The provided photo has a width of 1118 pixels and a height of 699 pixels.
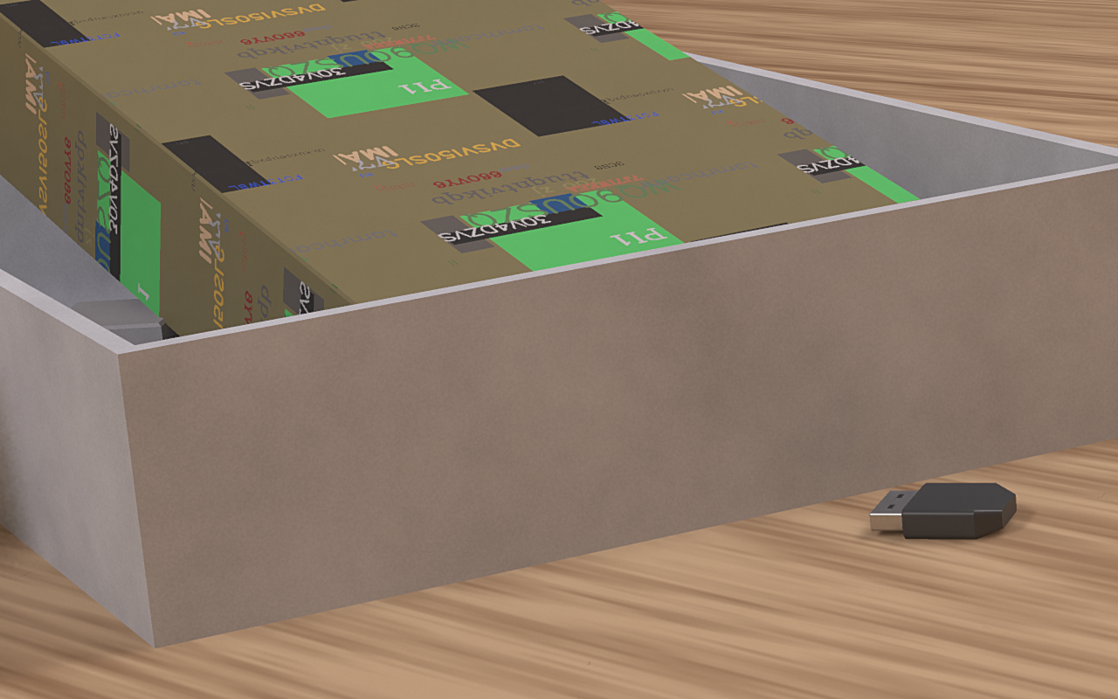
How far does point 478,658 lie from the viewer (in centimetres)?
86.4

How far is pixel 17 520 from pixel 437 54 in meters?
0.222

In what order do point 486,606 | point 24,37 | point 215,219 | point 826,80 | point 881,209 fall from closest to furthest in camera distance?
point 486,606 < point 881,209 < point 215,219 < point 24,37 < point 826,80

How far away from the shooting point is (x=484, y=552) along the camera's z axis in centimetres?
92.8

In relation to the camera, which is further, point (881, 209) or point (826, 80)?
point (826, 80)

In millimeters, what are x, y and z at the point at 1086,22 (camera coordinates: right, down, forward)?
(252, -156, 1732)

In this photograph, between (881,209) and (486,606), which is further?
(881,209)

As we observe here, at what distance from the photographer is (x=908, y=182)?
1.116 m

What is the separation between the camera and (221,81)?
1106 millimetres

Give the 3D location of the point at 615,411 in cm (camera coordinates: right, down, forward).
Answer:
(1.5, 1.6, 93.6)

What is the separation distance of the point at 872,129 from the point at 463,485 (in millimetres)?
264

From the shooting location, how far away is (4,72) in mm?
1151

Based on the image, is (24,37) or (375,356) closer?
(375,356)

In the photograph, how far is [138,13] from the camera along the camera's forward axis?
1.154 m

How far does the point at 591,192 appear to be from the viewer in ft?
3.433

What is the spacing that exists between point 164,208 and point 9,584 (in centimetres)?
14.7

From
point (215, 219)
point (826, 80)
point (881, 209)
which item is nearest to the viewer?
point (881, 209)

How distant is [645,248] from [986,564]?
0.534 feet

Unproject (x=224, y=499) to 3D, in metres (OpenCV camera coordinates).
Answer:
(-0.083, 0.037, 0.897)

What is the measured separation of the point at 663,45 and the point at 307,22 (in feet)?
0.372

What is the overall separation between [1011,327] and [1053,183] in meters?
0.040

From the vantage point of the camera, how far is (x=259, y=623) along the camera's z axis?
906 millimetres

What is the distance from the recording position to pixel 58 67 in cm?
111.3
